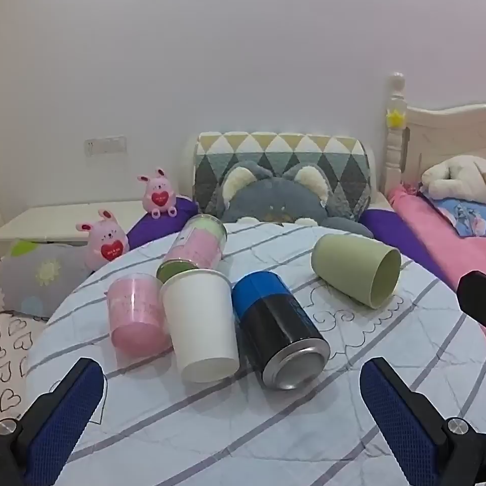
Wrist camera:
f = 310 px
the white paper cup seen at (195, 297) real-world length (centimeters) ... 11
breadth of the white paper cup seen at (195, 297) (centimeters) ... 6
depth order the pale green cup seen at (358, 265) vs the pink cup seen at (136, 315) - farther ... pale green cup
estimated depth of the pink-green can seen at (198, 247) (centimeters) ... 38
